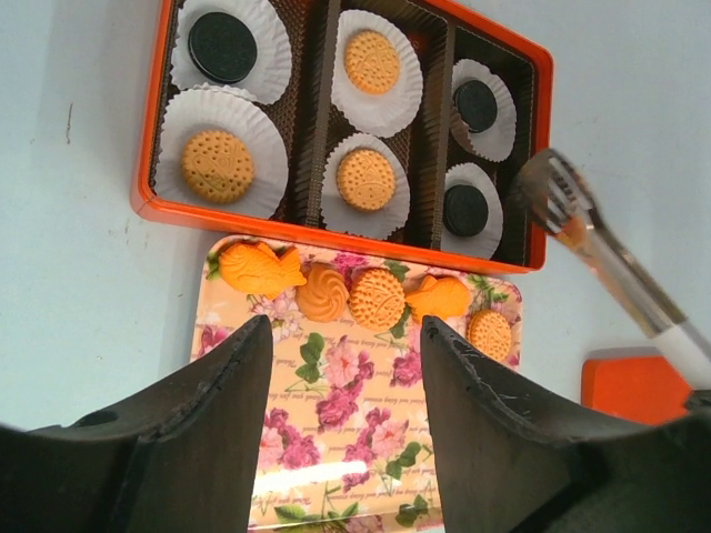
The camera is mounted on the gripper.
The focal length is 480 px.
**If a laser dot intended for the round golden cookie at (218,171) fell on the white paper cup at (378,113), would the dot be off to the right or left of where it should be?**
Right.

**Suppose the image were accidentally flipped horizontally. Would the white paper cup then show up to the left or right of the round golden cookie?**
Left.

